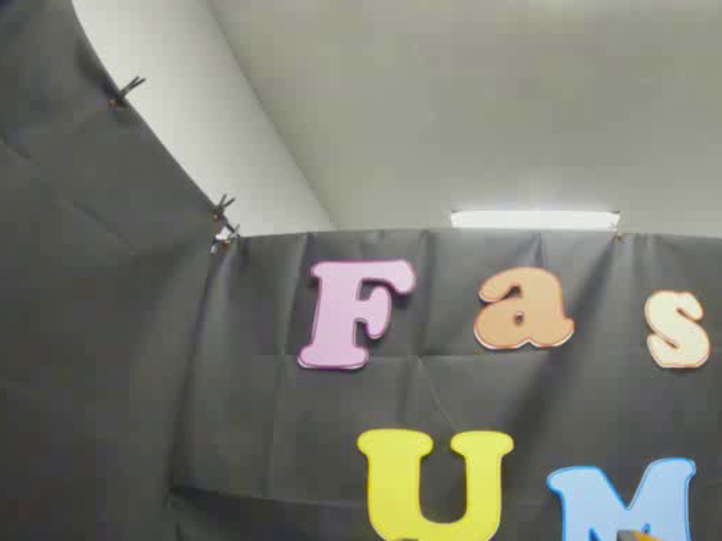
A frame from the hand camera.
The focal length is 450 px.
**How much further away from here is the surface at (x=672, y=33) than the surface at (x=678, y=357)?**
Something like 0.687 m.

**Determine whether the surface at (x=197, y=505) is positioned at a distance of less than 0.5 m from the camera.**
No.

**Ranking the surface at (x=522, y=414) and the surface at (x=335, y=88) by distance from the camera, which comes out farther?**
The surface at (x=335, y=88) is further away.

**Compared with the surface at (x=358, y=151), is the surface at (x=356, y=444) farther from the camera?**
No.

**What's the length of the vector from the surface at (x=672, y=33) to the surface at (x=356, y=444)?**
About 2.385 m apart.

